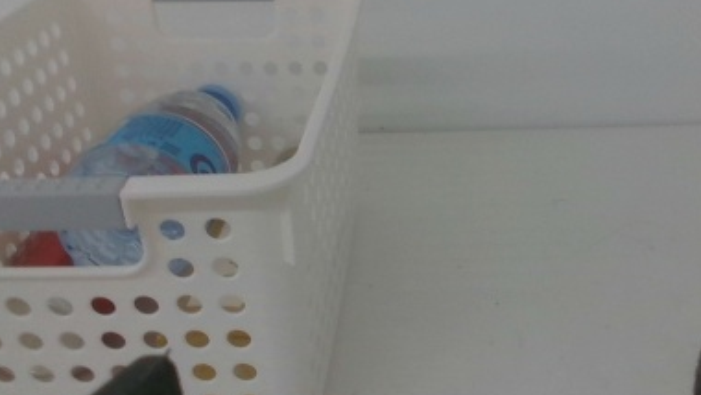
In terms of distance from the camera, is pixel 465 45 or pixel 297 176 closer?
pixel 297 176

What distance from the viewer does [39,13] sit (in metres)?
0.47

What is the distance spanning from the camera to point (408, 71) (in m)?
0.61

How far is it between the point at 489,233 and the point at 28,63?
0.27 m

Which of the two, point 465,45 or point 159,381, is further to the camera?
point 465,45

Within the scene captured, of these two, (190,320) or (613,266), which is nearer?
(190,320)

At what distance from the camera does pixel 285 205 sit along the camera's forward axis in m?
0.27

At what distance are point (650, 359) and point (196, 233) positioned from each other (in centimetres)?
23.5

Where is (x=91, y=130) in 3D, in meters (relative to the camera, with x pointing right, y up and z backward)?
(-0.158, 0.041, -0.527)

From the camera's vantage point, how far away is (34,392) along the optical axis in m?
0.32

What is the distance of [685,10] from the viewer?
22.72 inches

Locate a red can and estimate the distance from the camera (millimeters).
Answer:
(43, 248), 386 millimeters

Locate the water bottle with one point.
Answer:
(165, 148)

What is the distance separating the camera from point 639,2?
0.58 meters

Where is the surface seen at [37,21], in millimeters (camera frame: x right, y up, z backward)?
(-169, 96, -470)

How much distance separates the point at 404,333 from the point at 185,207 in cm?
19.0

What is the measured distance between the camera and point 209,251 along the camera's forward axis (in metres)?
0.27

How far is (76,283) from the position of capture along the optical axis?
0.29 m

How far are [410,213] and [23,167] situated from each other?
22.4 centimetres
